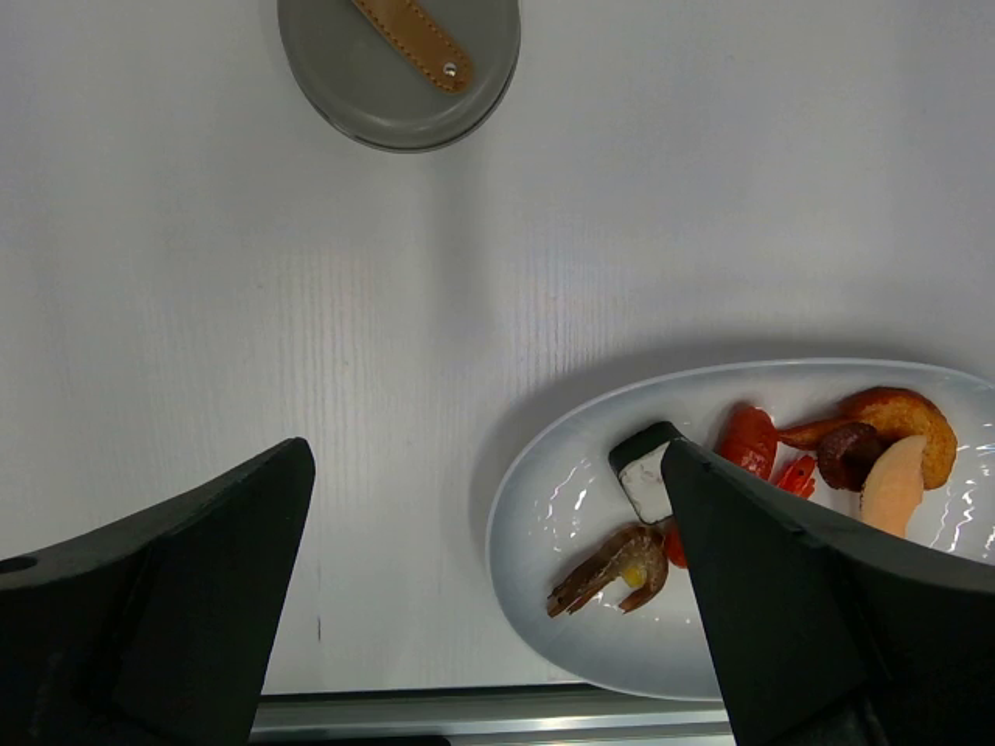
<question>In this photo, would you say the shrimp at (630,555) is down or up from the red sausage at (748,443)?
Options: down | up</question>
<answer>down</answer>
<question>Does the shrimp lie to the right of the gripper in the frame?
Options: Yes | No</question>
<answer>Yes</answer>
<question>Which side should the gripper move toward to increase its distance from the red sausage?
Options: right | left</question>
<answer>left</answer>
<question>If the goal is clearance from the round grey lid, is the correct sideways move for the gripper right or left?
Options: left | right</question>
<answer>right</answer>
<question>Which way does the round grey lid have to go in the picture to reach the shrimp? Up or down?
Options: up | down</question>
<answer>down</answer>
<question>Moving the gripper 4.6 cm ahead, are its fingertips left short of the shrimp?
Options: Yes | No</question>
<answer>Yes</answer>
